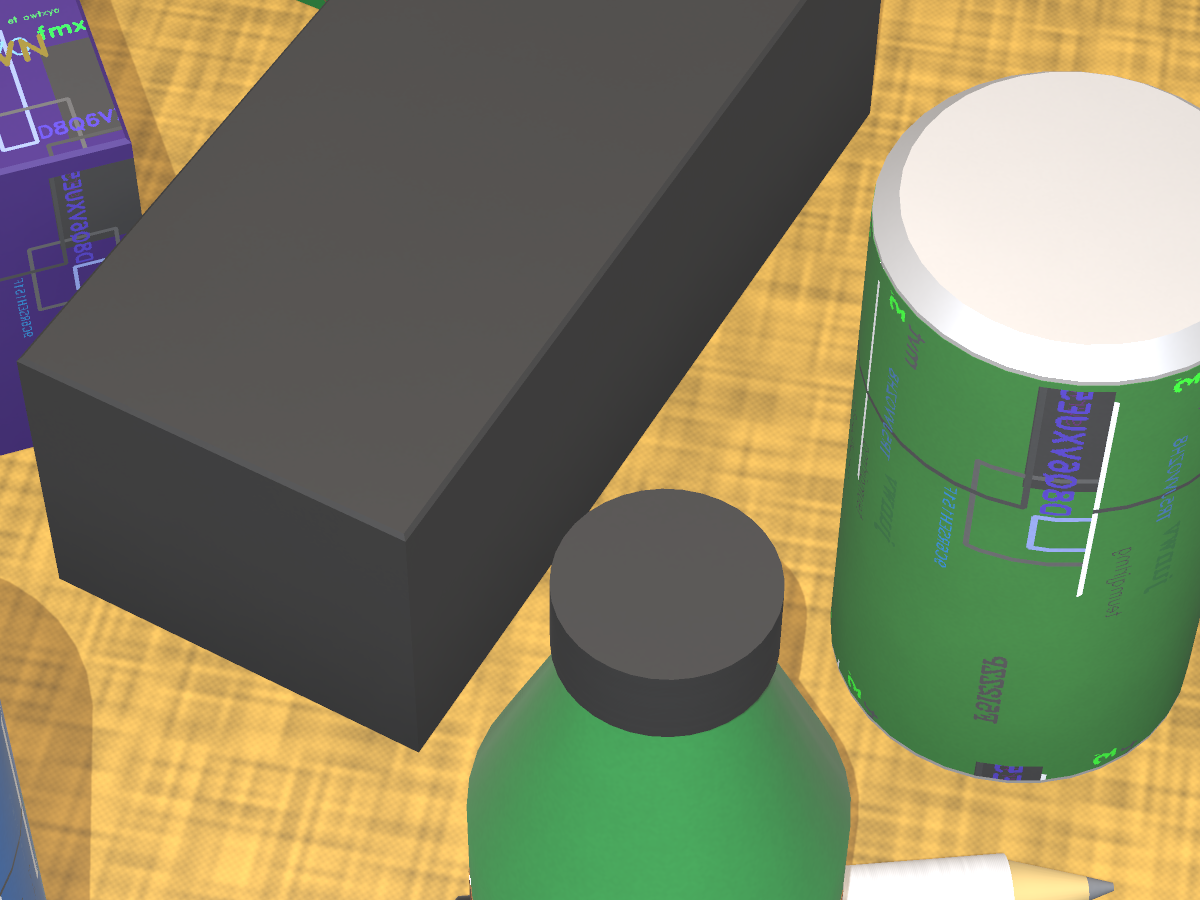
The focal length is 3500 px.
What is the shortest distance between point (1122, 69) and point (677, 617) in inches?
13.02

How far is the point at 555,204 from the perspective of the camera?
628 millimetres

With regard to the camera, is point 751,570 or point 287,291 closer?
point 751,570

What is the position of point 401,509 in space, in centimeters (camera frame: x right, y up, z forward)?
(-3.3, -1.0, 58.5)

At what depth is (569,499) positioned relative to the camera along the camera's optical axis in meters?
0.65

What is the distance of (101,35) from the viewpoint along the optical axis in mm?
745

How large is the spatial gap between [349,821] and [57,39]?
0.15 metres

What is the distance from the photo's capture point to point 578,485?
65.4 centimetres

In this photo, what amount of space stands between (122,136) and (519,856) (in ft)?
0.65

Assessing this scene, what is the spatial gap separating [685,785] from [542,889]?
0.094 ft

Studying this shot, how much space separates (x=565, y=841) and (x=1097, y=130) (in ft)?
0.54

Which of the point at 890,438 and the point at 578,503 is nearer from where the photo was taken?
the point at 890,438

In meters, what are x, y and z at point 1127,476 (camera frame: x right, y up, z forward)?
(0.084, -0.004, 0.556)

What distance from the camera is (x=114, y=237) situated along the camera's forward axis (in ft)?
2.09

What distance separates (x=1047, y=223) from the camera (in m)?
0.55

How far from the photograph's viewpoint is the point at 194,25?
74.7 centimetres

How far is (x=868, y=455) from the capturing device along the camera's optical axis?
1.923 ft

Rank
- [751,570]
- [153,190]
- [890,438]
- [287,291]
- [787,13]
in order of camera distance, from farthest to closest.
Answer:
1. [153,190]
2. [787,13]
3. [287,291]
4. [890,438]
5. [751,570]

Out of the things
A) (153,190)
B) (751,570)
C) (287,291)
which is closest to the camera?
(751,570)

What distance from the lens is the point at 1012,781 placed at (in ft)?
2.05

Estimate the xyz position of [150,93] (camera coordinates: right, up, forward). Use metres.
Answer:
(-0.094, 0.075, 0.734)

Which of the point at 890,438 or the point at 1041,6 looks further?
the point at 1041,6

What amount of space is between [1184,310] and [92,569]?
0.22 metres
